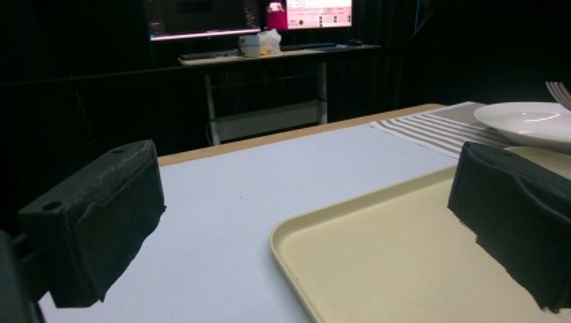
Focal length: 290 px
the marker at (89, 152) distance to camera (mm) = not found
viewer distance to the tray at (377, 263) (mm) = 232
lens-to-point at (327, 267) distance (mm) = 232
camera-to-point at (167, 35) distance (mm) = 1498
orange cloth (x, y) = not in view
